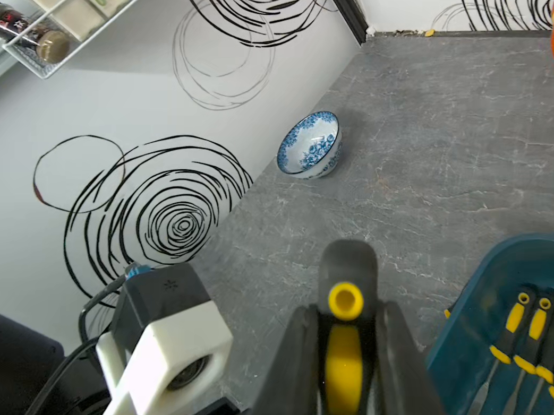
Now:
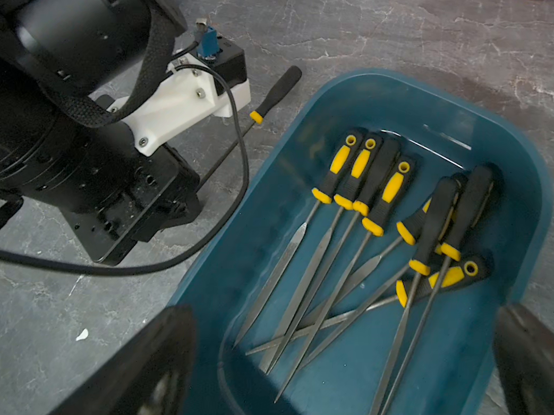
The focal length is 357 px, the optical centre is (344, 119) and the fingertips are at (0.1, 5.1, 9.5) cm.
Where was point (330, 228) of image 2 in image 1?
[514, 392]
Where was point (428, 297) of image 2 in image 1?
out of view
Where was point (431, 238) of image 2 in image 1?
out of view
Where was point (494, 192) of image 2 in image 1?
out of view
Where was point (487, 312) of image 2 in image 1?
out of view
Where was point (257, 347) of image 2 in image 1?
out of view
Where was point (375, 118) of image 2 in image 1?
[545, 275]
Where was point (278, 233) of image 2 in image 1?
[461, 389]
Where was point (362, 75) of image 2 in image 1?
[530, 239]
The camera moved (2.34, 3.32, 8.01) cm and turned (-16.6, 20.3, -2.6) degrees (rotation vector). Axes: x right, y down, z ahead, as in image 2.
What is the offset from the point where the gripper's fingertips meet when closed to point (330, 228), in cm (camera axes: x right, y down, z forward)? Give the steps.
Same point in image 1: (514, 392)
Lens distortion: small, but non-square pixels can throw off triangulation
Depth by eye: about 27.2 cm
Right of the camera: about -1.0 cm
Down from the camera: about 7.8 cm
Offset = (right, down, depth) - fingertips = (-1.0, 7.8, 27.2) - (0.1, 5.1, 9.5) = (-1.1, 2.7, 17.7) cm
Between the fingers? no
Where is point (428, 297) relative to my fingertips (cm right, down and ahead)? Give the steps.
Same point in image 1: out of view, so can't triangulate
Depth by eye: about 23.6 cm
Right of the camera: about 5.6 cm
Down from the camera: about 11.0 cm
Offset = (right, down, depth) - fingertips = (5.6, 11.0, 23.6) - (0.1, 5.1, 9.5) = (5.5, 5.9, 14.1) cm
Between the fingers? no
